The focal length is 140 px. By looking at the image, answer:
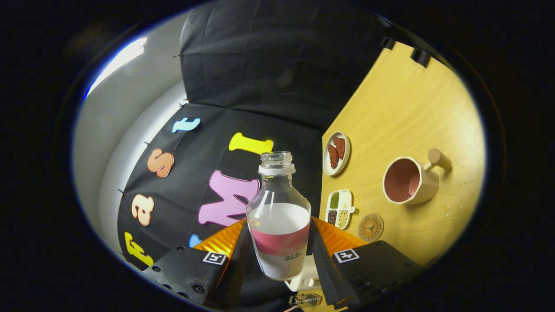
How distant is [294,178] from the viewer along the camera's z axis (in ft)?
2.620

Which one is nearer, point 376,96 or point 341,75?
point 376,96

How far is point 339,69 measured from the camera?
66.9 centimetres

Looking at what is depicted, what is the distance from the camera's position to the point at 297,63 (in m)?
0.709

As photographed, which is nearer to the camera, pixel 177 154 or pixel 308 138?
pixel 177 154

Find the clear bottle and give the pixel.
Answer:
(279, 216)

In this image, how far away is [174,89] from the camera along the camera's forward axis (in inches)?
51.79

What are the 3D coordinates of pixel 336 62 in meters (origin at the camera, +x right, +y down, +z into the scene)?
(0.343, -0.724, 0.631)

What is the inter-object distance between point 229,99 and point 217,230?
1.117 metres

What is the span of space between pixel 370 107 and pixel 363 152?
22.0 cm

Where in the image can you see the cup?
[409,180]

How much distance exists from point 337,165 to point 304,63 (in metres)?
0.761

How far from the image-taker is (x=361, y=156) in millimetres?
460

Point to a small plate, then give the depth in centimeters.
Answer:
(337,153), 63.8 centimeters

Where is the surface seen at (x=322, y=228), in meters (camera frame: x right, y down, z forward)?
(0.037, 0.070, 0.113)

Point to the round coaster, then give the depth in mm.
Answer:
(370, 227), 279 mm

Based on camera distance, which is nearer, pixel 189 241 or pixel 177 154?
pixel 189 241

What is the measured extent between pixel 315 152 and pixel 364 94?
553 millimetres

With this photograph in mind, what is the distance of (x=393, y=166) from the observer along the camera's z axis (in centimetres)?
18.5

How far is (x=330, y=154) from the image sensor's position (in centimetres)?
70.0

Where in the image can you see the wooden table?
[407, 108]

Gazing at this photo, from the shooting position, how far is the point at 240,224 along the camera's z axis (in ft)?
0.403
